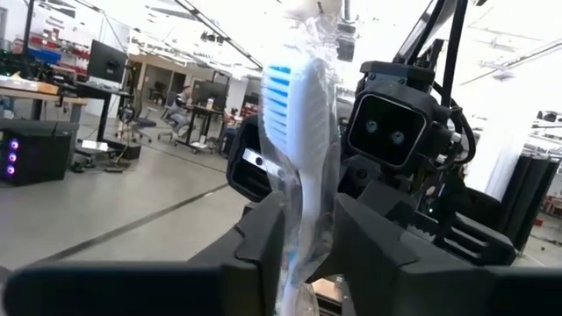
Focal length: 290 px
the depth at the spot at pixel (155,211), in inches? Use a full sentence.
The spot at pixel (155,211) lies at roughly 115.9 in from the camera.

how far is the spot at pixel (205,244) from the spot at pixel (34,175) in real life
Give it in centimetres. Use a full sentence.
The estimated distance from the spot at pixel (205,244) to the spot at pixel (34,175) is 189.4 cm.

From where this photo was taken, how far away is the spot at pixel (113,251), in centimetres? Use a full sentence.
From the viewpoint of this photo, the spot at pixel (113,251) is 210.6 cm away.

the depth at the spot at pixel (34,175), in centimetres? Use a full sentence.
From the viewpoint of this photo, the spot at pixel (34,175) is 280.9 cm away.

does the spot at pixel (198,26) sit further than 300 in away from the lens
Nope.

